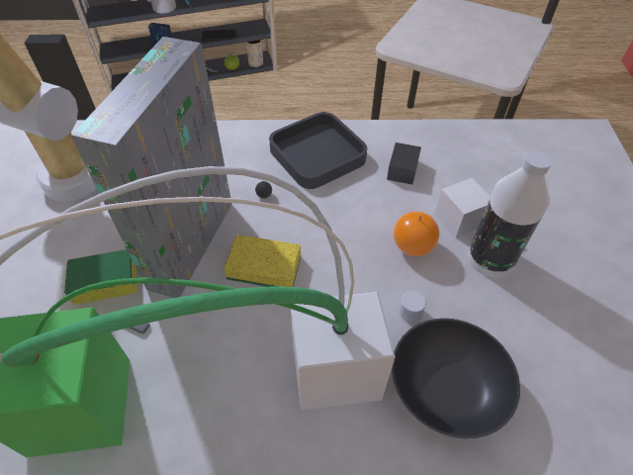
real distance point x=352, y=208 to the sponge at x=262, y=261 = 19 centimeters
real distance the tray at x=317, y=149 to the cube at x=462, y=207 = 29 centimeters
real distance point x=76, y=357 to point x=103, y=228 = 34 centimeters
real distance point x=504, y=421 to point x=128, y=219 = 49 centimeters
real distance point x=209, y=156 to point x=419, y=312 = 36 centimeters
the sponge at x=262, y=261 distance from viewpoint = 72 centimeters
